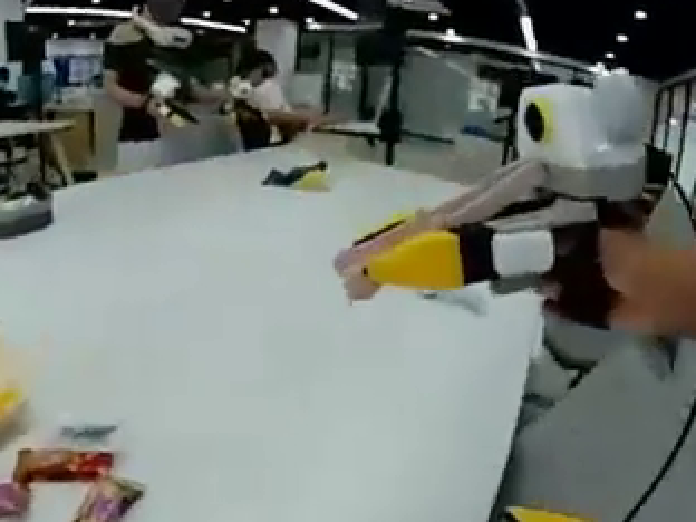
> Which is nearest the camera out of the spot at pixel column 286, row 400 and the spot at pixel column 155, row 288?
The spot at pixel column 286, row 400.
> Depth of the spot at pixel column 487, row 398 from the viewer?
Approx. 53.9 cm.
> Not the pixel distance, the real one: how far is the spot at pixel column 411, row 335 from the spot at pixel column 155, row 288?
Approx. 39.3 cm.
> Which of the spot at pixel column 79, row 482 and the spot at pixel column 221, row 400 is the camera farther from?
The spot at pixel column 221, row 400.
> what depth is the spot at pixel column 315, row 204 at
Approx. 131.0 cm.
